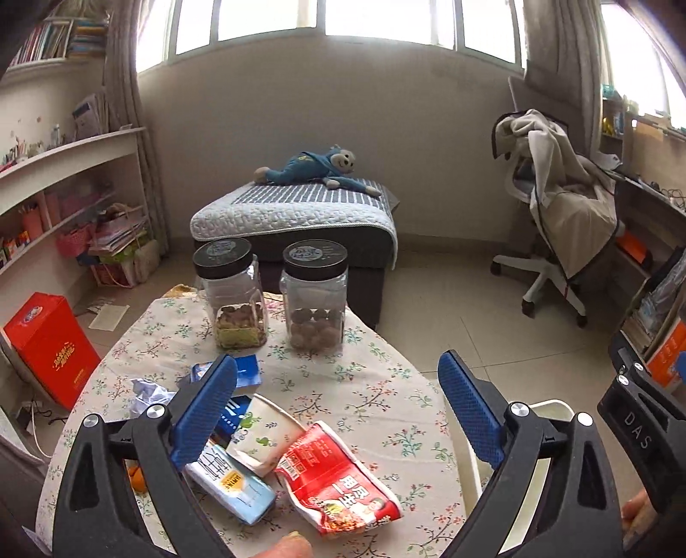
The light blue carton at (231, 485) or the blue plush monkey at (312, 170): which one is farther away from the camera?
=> blue plush monkey
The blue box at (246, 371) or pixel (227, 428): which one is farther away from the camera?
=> blue box at (246, 371)
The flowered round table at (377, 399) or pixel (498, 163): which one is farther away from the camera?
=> pixel (498, 163)
